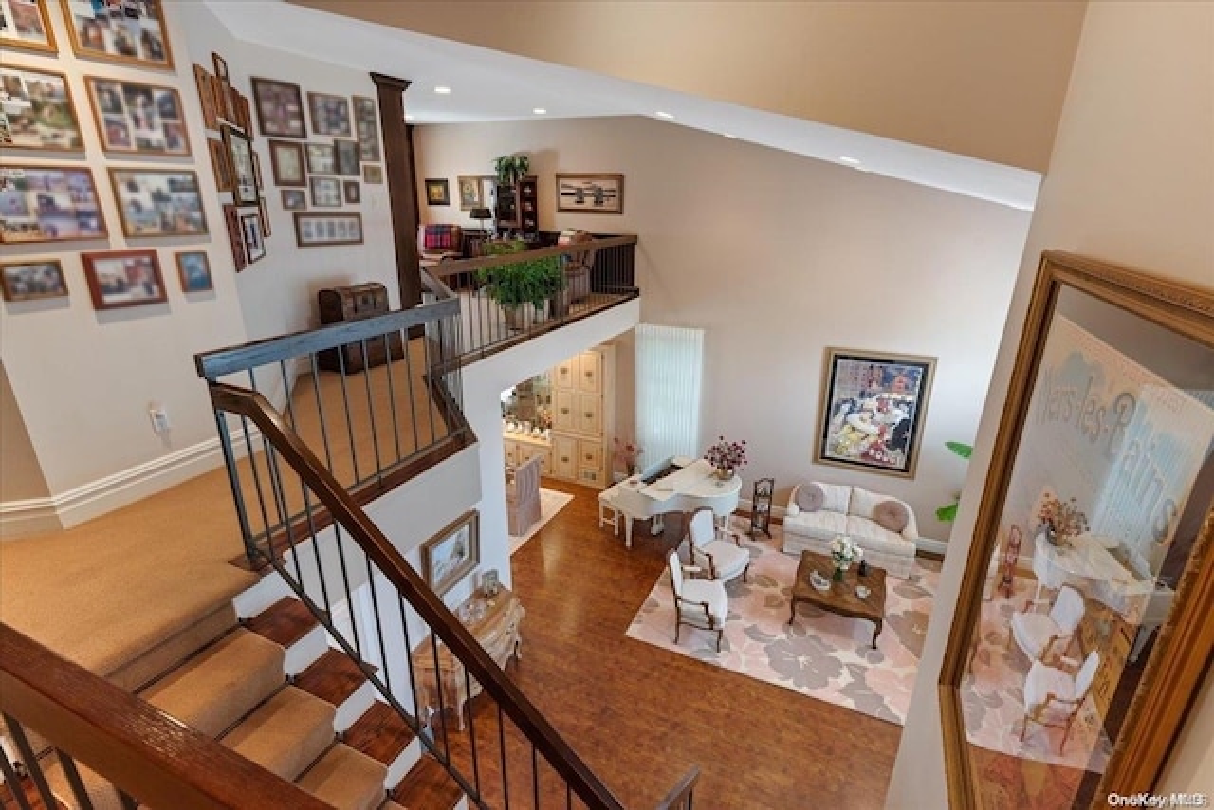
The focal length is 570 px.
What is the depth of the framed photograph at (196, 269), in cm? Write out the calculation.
Opposite edges: (191, 251), (198, 293)
True span ≈ 22.3 cm
Span in the image = √((198 - 191)² + (293 - 251)²) = 43 px
Distance = focal length × true span / span in the image = 570 × 22.3 / 43 = 295.6 cm
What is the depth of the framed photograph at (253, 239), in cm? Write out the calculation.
Opposite edges: (246, 208), (257, 261)
True span ≈ 36.8 cm
Span in the image = √((257 - 246)² + (261 - 208)²) = 54 px
Distance = focal length × true span / span in the image = 570 × 36.8 / 54 = 388.4 cm
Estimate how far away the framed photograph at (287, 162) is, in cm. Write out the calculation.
Opposite edges: (287, 141), (287, 186)
True span ≈ 35.0 cm
Span in the image = 186 - 141 = 45 px
Distance = focal length × true span / span in the image = 570 × 35.0 / 45 = 443.3 cm
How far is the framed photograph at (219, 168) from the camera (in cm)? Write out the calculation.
Opposite edges: (214, 138), (226, 192)
True span ≈ 32.1 cm
Span in the image = √((226 - 214)² + (192 - 138)²) = 55 px
Distance = focal length × true span / span in the image = 570 × 32.1 / 55 = 332.7 cm
